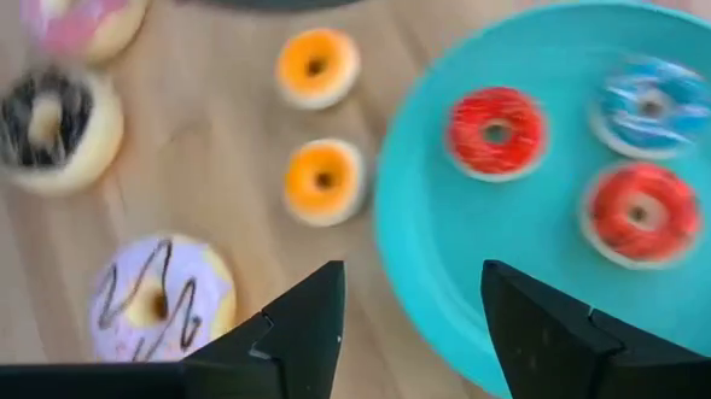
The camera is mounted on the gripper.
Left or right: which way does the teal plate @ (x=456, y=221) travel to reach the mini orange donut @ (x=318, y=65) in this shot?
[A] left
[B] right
A
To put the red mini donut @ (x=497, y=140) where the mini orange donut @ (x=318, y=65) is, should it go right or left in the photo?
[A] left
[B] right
A
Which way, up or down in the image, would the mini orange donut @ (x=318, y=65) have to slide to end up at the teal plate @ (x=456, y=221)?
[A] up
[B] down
B
